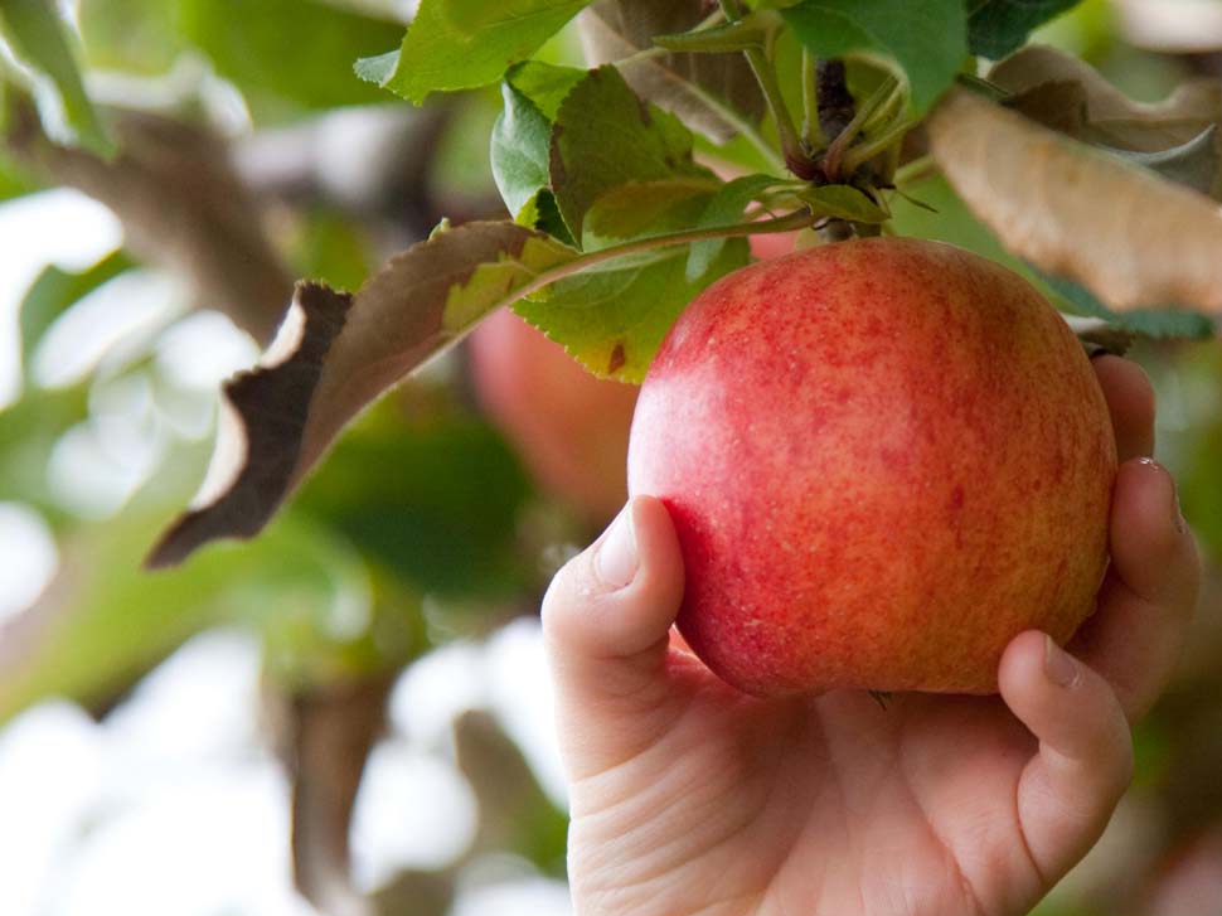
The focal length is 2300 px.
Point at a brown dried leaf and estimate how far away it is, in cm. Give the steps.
Pixel: (343, 369)
Edge pixels: (146, 560), (513, 224)
Size in pixels = √((513 - 146)² + (560 - 224)²) = 498 px
Physical size ≈ 7.5 cm
Distance from the camera = focal length · physical size / size in pixels = 2300 · 7.5 / 498 = 34.6 cm
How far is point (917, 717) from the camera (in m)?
0.46
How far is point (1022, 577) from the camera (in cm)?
37.7
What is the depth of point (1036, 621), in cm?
38.3
